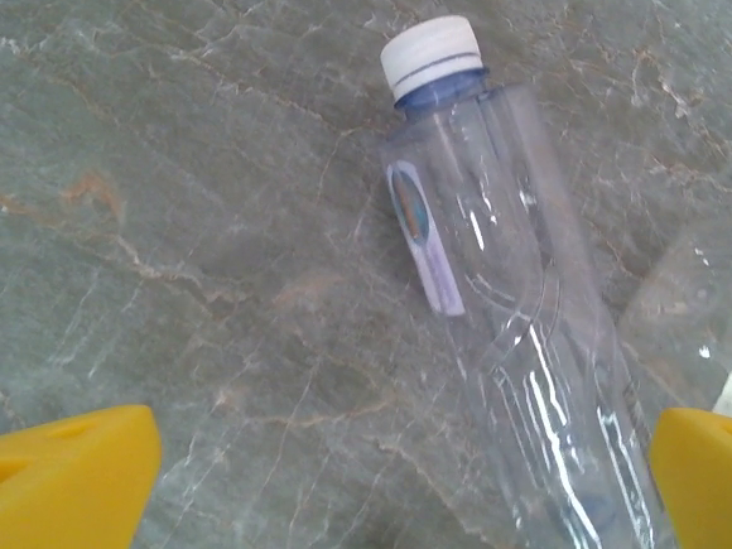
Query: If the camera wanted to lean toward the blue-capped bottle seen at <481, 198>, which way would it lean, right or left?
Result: right
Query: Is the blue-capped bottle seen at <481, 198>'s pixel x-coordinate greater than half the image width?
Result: yes
